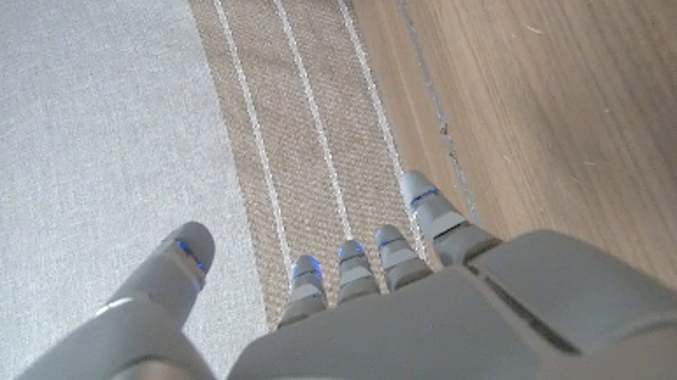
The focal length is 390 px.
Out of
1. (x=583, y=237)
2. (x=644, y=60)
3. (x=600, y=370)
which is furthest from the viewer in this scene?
(x=583, y=237)

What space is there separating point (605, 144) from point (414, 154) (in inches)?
14.00

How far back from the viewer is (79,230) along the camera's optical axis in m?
0.654

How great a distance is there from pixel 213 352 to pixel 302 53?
18.62 inches

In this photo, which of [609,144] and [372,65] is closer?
[609,144]

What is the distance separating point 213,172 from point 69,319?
320mm

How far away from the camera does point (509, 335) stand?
0.210 feet

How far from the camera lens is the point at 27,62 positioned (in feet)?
2.384

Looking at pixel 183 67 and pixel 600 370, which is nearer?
pixel 600 370

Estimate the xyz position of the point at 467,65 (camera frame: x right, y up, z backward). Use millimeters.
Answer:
(94, 84, -292)

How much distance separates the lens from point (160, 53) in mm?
705

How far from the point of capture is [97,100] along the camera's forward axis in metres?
0.698

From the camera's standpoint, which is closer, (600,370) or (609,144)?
(600,370)

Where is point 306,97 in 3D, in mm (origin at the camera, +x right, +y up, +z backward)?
(-55, 143, -666)

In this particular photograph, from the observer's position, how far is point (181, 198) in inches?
25.41

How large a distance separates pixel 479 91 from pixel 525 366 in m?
0.252

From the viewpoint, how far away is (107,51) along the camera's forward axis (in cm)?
71.5

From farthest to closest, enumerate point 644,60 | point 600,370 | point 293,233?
point 293,233 > point 644,60 > point 600,370

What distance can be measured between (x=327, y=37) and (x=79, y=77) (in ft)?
1.491

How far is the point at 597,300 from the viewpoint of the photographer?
0.210ft

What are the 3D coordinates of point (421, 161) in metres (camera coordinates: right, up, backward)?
(0.105, 0.032, -0.502)

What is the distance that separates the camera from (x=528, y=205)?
10.14 inches

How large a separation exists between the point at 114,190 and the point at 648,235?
0.712 m
